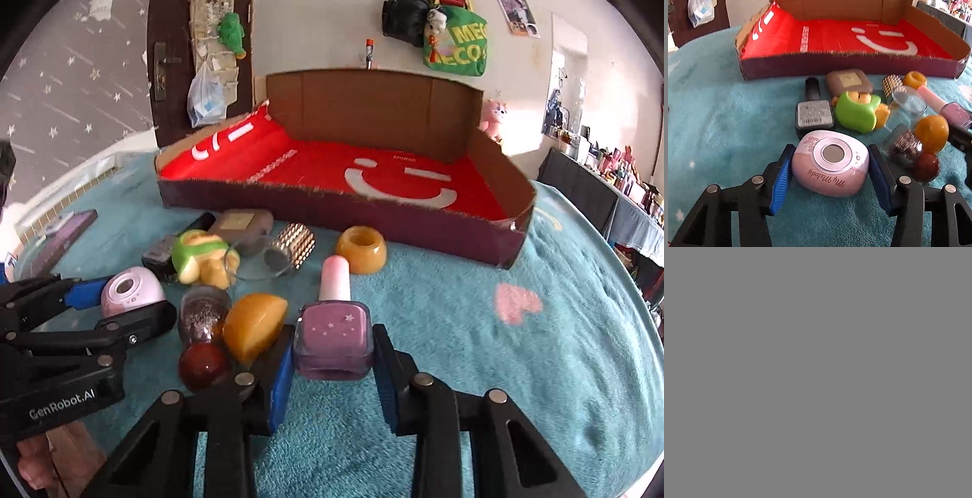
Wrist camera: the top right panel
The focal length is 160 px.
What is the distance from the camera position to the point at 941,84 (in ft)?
0.65

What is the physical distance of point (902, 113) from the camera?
0.13 metres

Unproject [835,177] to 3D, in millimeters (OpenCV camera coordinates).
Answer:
(9, 32, 92)

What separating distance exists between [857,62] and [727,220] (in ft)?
0.65

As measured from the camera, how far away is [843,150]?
0.10m

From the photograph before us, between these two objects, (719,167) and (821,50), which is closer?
(719,167)

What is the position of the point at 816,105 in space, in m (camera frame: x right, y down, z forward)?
(-0.004, -0.017, 0.149)

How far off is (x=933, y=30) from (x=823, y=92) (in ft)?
0.95

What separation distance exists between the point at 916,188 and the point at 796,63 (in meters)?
0.17

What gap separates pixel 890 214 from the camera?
0.07 meters

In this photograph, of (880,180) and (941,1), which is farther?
(941,1)

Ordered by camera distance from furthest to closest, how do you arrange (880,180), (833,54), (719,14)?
(719,14)
(833,54)
(880,180)

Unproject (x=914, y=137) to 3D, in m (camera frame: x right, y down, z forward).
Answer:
(0.076, 0.013, 0.116)

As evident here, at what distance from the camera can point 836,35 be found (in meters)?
0.29

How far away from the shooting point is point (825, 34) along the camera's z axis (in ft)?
0.96

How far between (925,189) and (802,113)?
0.11 meters

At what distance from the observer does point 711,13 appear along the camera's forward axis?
25.88 inches

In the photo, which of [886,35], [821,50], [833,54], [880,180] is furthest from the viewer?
[886,35]

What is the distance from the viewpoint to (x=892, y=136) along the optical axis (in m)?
0.12

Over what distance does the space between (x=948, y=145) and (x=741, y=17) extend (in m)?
1.63

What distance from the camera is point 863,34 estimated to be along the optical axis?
0.983 ft

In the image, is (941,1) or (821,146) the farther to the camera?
(941,1)

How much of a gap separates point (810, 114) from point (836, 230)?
3.85 inches
